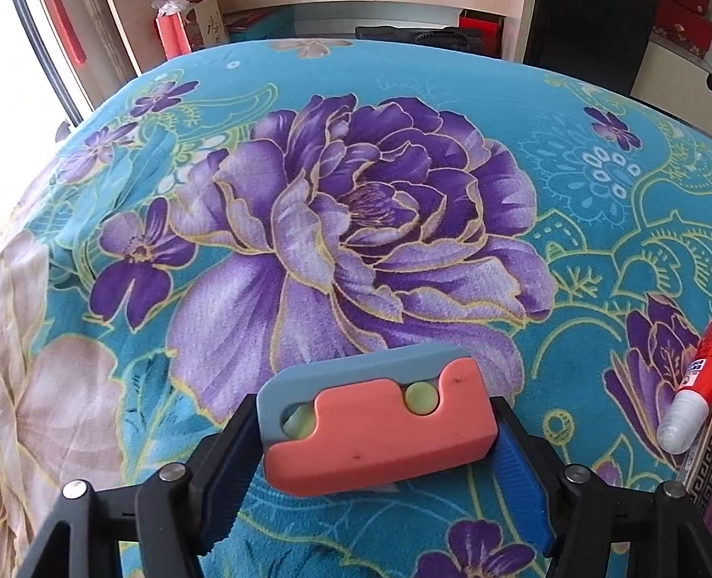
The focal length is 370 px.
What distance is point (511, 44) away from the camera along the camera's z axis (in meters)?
0.737

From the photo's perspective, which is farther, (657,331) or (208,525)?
(657,331)

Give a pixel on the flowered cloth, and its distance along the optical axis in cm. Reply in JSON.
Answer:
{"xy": [572, 194], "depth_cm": 16.6}

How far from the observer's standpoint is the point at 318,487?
9.1 cm

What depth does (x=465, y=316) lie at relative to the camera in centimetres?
13.9

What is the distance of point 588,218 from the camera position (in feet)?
0.518

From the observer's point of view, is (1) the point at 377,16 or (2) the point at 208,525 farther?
(1) the point at 377,16

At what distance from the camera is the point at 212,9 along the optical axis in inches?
35.03

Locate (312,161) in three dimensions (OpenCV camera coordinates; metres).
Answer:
(-0.024, -0.070, 0.191)

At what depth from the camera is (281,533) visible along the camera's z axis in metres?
0.100

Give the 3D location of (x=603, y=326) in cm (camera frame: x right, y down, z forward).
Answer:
(10.7, 1.6, 13.1)

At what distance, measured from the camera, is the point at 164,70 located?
0.986 feet

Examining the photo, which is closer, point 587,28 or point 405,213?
point 405,213

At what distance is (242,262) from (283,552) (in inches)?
4.73

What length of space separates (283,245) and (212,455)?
0.103 m

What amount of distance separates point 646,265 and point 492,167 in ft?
0.327

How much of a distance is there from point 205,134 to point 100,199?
8.3cm

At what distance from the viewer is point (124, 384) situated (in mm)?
132
